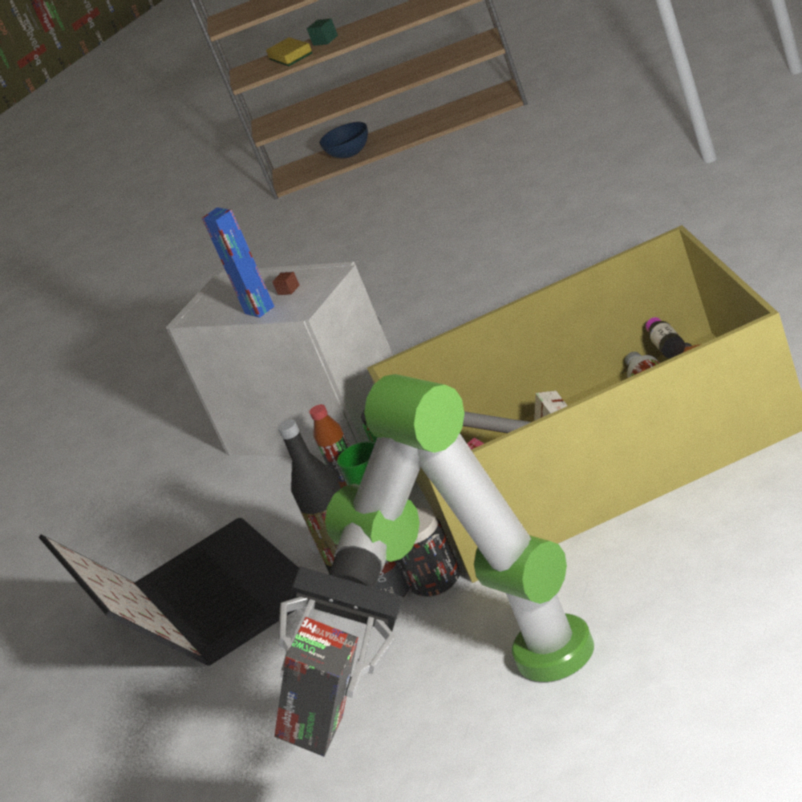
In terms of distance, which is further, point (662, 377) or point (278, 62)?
point (278, 62)

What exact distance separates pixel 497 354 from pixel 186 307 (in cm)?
62.0

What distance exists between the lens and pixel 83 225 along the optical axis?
4902 millimetres

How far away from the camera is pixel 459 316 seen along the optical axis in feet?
12.415

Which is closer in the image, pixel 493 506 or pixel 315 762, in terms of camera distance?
pixel 493 506

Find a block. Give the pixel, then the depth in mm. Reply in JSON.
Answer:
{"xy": [285, 283], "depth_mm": 3422}

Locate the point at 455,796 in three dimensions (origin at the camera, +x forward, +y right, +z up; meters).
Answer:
(2.626, 0.075, -0.545)

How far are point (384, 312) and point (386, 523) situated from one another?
1.347m

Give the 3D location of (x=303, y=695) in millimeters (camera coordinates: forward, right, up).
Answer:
(2441, -125, -377)

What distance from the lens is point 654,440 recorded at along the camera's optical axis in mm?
2996

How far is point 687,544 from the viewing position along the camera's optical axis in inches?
114.82

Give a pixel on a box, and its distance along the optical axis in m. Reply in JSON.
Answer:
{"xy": [238, 261], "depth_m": 3.347}

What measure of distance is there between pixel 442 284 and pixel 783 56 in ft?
3.286

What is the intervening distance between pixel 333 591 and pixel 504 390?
0.875 m

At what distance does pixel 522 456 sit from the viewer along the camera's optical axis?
2.948 meters

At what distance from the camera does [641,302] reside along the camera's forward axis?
3.337m

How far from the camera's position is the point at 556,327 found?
3.315 m

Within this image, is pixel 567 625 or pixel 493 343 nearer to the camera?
pixel 567 625

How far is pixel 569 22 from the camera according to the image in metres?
4.912
